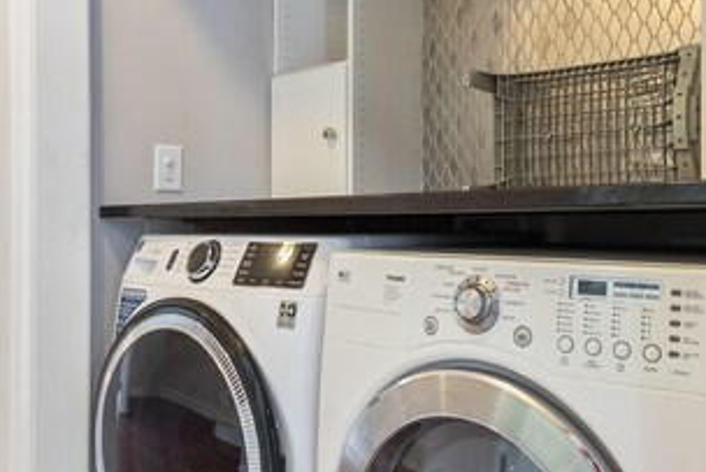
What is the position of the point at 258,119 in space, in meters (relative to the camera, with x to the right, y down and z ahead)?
(-0.26, -0.33, 2.05)

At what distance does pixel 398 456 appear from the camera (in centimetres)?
102

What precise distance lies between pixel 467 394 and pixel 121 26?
1.32 m

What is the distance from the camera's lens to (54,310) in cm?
160

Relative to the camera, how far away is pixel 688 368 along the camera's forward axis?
2.31ft

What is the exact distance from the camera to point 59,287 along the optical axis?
5.29 ft

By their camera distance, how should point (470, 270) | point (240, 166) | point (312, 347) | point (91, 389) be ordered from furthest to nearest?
point (240, 166), point (91, 389), point (312, 347), point (470, 270)

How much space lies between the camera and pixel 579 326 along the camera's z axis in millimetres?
805

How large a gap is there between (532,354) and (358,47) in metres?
1.30

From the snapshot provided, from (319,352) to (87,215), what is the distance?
0.76 meters

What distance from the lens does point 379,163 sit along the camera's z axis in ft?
6.54

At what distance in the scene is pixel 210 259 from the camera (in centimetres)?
143

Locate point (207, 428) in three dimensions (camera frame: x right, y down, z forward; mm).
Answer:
(-270, 370, 1375)

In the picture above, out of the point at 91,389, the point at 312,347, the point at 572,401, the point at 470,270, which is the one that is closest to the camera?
the point at 572,401

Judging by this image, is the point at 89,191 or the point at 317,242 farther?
the point at 89,191

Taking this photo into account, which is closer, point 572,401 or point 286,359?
point 572,401

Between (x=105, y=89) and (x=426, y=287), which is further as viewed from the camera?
(x=105, y=89)

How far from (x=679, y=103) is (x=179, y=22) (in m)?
1.27

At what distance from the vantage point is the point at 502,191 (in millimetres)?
939

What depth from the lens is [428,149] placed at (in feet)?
6.81

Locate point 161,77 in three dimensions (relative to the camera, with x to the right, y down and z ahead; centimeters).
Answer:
(-47, -40, 184)

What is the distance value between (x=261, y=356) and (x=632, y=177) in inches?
39.0

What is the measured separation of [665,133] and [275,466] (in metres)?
1.13
